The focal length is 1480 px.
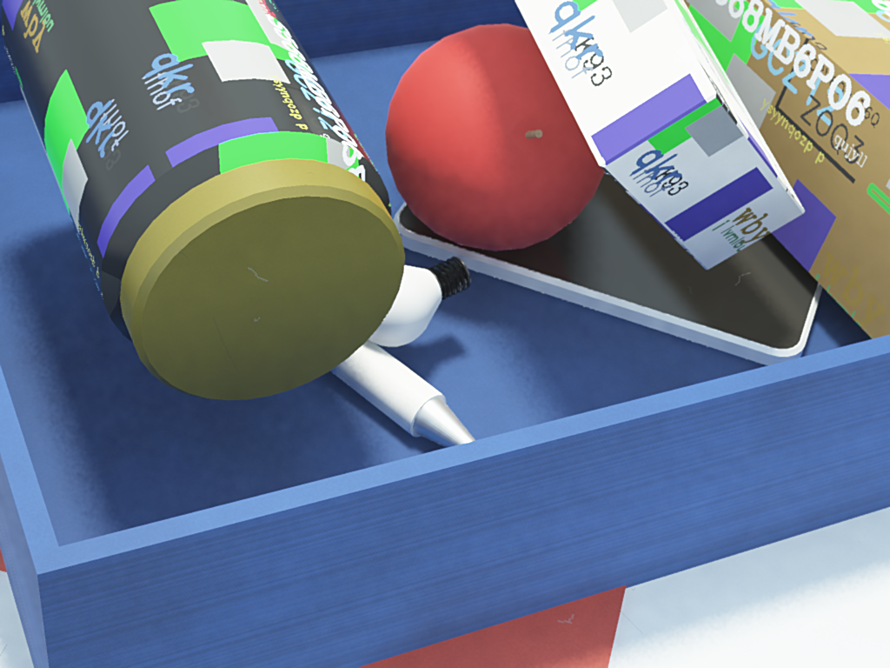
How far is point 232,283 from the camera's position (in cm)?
38.5

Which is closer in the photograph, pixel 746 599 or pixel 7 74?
pixel 746 599

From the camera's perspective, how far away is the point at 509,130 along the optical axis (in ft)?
1.572

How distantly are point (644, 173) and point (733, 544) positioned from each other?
0.115m

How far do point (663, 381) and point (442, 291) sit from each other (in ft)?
0.271

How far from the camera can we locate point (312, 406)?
47.5 centimetres

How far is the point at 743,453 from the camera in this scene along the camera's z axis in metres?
0.414

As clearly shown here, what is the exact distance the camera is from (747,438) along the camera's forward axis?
410 mm

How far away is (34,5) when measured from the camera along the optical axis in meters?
0.441

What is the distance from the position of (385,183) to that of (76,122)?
7.04 inches

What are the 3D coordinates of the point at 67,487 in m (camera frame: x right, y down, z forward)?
(-0.112, 0.045, 0.439)

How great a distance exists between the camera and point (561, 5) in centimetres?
43.5

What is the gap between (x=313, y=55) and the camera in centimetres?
62.9

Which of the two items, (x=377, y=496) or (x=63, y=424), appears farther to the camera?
(x=63, y=424)

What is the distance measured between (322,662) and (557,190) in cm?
17.9

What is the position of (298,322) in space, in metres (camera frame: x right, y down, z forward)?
(-0.040, -0.003, 0.405)

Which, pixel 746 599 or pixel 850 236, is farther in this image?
pixel 850 236

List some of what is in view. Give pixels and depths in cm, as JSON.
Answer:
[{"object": "jar", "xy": [209, 187], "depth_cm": 37.2}]
